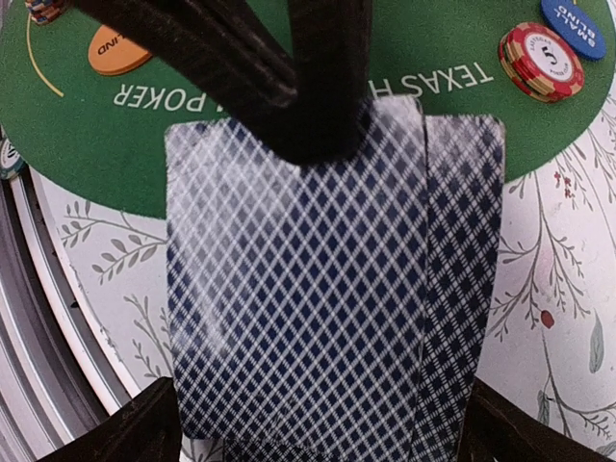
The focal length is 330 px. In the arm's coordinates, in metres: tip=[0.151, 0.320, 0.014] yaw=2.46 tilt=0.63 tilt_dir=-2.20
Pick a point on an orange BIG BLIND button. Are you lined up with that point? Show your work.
Orange BIG BLIND button: pixel (114, 55)
Going straight down, the gripper lands at: (314, 397)
Error right in the image ≈ -0.091 m
Error up in the image ≈ 0.139 m
Image right, in the arm's axes = (cos(yaw), sin(yaw)) = (cos(2.46), sin(2.46)) = (-0.777, 0.630)
Image up, in the arm's axes = (-sin(yaw), cos(yaw)) = (-0.630, -0.777)
Move = error right × image right + error up × image up = -0.091 × (-0.777, 0.630) + 0.139 × (-0.630, -0.777) = (-0.017, -0.165) m
Goal = tip + move = (0.151, 0.320) + (-0.017, -0.165) = (0.134, 0.155) m
Distance to move = √((-0.017)² + (-0.165)²) = 0.166 m
Lined up (within 0.02 m)? 0.166 ≥ 0.02, so no
